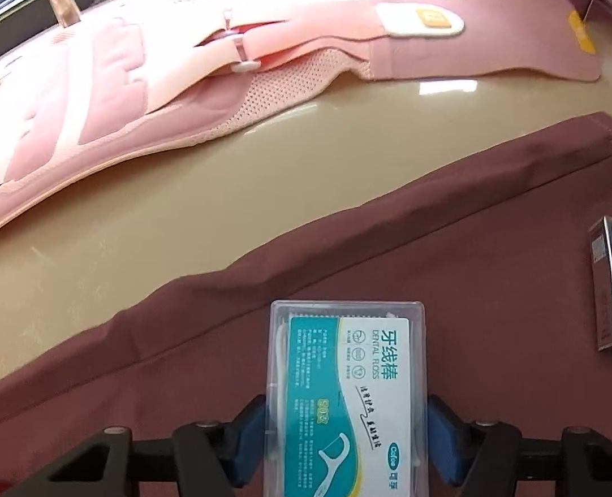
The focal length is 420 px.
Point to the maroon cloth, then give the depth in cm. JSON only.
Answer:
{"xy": [494, 237], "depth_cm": 20.2}

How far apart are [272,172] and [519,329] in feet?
0.511

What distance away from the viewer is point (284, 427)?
0.444 feet

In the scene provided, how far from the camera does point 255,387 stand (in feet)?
0.579

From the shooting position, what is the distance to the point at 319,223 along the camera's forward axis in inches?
8.00

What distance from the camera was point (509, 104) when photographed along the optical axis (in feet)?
0.843

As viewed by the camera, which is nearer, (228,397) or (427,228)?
(228,397)

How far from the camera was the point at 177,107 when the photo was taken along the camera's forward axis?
26.8cm

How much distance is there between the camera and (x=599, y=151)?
0.677 feet

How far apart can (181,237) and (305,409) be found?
12.7 cm

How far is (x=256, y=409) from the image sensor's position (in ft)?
0.432

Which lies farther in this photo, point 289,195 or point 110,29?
point 110,29

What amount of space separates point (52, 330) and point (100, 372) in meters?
0.052

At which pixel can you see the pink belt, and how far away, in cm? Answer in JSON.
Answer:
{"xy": [216, 73], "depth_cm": 28.1}

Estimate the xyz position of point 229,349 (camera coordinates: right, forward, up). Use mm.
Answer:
(-35, 186, -45)

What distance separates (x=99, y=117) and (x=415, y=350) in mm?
270

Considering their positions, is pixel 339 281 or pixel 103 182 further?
pixel 103 182

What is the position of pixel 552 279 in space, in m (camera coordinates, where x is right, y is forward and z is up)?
(0.124, 0.189, -0.013)

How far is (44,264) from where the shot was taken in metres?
0.228
